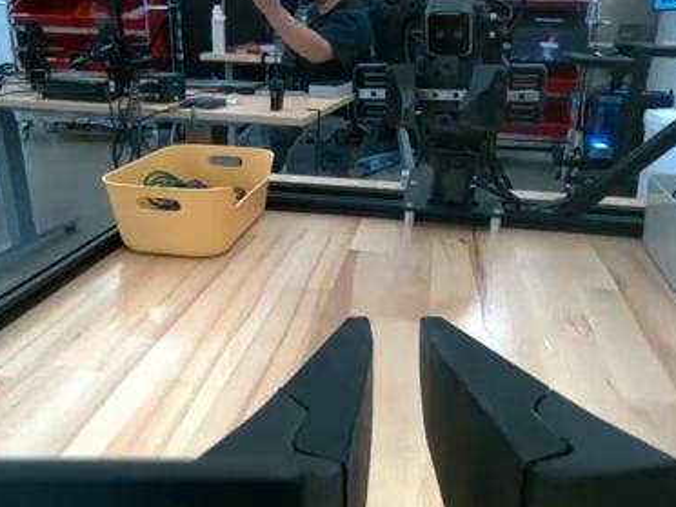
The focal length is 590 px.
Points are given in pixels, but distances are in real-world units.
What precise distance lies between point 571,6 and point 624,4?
51.9 cm

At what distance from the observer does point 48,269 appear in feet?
1.837

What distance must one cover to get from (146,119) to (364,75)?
1616 millimetres

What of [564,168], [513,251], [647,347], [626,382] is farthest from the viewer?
[564,168]

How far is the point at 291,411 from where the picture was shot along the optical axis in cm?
7.0

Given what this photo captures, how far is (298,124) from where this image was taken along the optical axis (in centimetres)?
188.0

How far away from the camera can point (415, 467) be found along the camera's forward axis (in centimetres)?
34.3

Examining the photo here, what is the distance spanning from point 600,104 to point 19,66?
321.7 cm

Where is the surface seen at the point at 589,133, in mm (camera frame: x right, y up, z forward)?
(1588, 757, 3664)

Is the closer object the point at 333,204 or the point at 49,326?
the point at 49,326

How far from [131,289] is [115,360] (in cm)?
12.3

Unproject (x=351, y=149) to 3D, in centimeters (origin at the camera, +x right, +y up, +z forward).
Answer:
(5.2, 38.7, 219.3)

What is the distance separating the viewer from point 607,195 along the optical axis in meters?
0.736

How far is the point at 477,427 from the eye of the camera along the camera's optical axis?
7.3 centimetres

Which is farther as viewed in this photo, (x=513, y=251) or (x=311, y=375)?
(x=513, y=251)

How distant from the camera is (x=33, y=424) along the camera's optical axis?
0.371 metres

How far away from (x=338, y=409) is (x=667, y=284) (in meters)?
0.621

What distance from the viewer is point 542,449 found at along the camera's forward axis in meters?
0.060

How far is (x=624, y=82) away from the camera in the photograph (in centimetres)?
358.1

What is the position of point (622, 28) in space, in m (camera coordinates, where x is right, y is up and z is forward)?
(1.907, 1.510, 3.868)

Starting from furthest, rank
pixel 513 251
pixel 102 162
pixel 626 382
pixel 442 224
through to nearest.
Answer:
1. pixel 102 162
2. pixel 442 224
3. pixel 513 251
4. pixel 626 382

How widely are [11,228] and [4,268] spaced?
211 mm

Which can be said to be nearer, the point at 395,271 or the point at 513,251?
the point at 395,271
